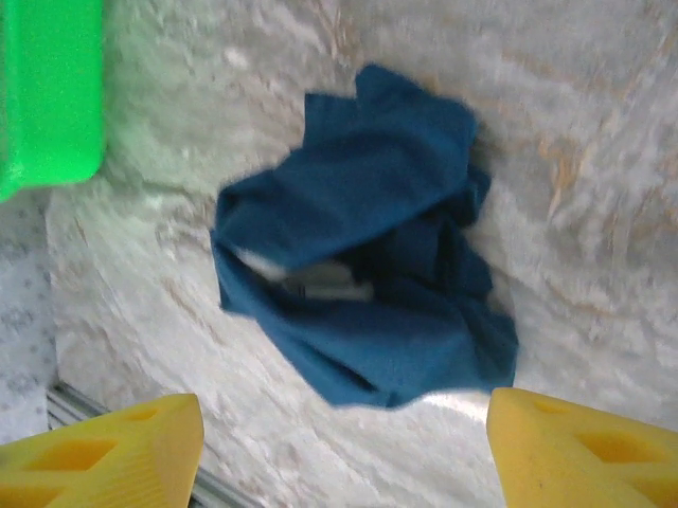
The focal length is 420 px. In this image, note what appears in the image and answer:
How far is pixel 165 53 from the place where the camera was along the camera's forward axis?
431mm

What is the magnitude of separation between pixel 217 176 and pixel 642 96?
13.41 inches

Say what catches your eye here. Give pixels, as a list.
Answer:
- teal-blue t-shirt (366, 249)

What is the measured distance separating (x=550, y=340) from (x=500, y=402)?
0.641ft

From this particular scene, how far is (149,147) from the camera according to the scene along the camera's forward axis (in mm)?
467

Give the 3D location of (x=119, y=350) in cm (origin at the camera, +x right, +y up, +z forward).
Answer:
(-30.3, -13.2, 56.2)

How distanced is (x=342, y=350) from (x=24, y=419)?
785 millimetres

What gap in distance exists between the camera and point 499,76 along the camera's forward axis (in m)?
0.254

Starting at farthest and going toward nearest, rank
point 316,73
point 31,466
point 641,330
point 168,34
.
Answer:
point 168,34, point 316,73, point 641,330, point 31,466

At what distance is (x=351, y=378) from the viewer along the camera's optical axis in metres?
0.241

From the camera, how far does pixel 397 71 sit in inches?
11.44

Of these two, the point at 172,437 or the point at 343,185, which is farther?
the point at 343,185

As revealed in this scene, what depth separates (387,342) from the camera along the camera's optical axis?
0.663ft

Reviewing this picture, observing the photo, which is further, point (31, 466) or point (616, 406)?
point (616, 406)

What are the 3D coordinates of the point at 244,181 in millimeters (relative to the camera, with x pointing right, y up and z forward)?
(-50, 38, 215)

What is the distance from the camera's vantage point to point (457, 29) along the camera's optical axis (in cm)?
26.5

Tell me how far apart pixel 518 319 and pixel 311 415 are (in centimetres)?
20.8

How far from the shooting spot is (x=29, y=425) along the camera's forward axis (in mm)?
716
